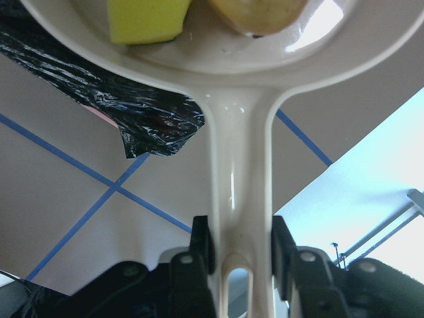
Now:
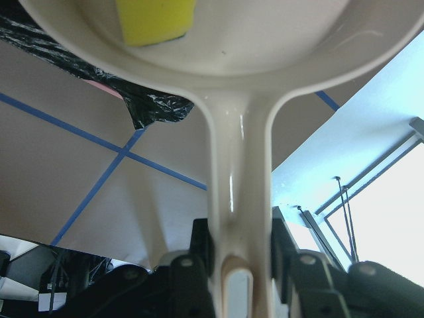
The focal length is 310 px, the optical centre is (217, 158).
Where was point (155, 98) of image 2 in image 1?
[149, 130]
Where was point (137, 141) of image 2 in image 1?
[129, 177]
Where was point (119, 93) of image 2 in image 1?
[115, 122]
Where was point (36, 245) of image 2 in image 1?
[12, 280]
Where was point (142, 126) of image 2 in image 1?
[133, 156]
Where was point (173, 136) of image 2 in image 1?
[166, 176]
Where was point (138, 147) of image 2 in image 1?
[129, 183]
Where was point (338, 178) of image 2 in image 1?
[336, 245]
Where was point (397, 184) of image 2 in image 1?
[397, 256]
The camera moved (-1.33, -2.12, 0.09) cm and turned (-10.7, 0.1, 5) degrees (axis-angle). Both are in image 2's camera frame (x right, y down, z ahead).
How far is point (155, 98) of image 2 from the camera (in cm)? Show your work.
Same point in image 1: (149, 130)
Lens distortion: small
Corrected for the turn = (149, 130) rotated by (10.7, -0.1, -5) degrees = (141, 76)
Shift in y = 76 − 98 = -22 px
Pixels from centre = 76 − 158 = -82 px
Depth = (focal length × move down − pixels from centre × move ahead) ÷ shift = (310 × (-2.12) − (-82) × 0.09) ÷ (-22) = (-657.2 − (-7.38)) ÷ (-22) = -649.82 ÷ (-22) = 29.5 cm
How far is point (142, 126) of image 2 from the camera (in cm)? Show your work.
Same point in image 1: (133, 156)
Lens distortion: small
Corrected for the turn = (133, 156) rotated by (10.7, -0.1, -5) degrees = (129, 105)
Shift in y = 105 − 126 = -21 px
Pixels from centre = 105 − 158 = -53 px
Depth = (focal length × move down − pixels from centre × move ahead) ÷ shift = (310 × (-2.12) − (-53) × 0.09) ÷ (-21) = (-657.2 − (-4.77)) ÷ (-21) = -652.43 ÷ (-21) = 31.1 cm
